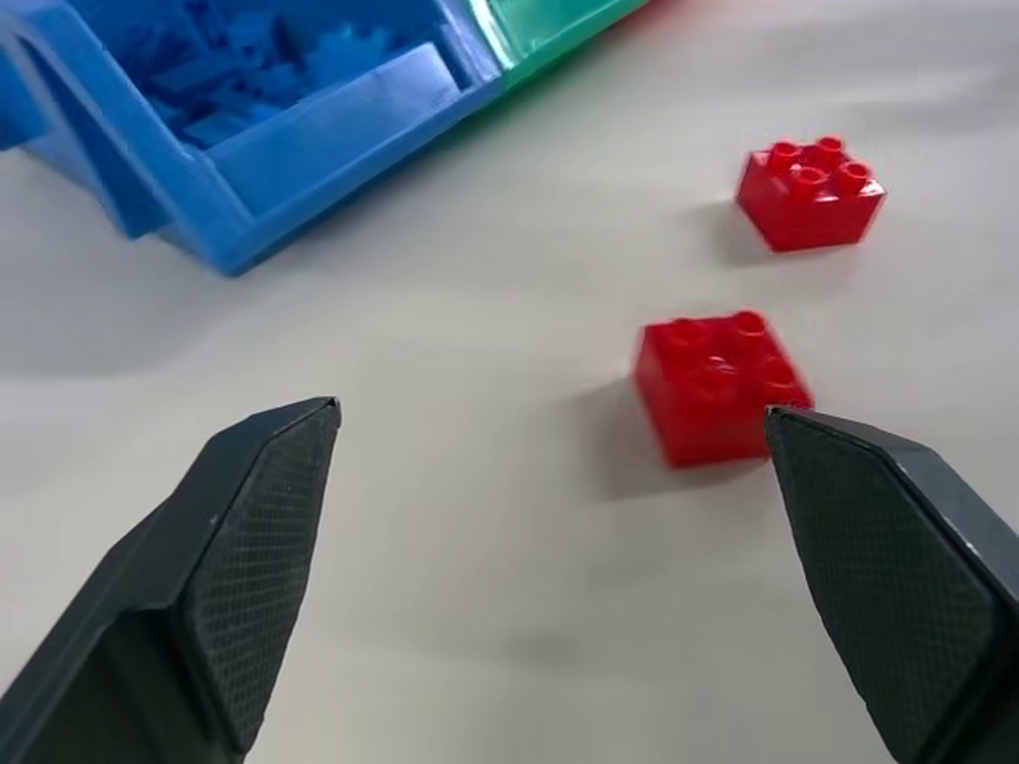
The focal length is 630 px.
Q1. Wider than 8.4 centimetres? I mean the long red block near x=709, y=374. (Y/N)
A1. N

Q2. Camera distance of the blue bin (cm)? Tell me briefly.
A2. About 23.1 centimetres.

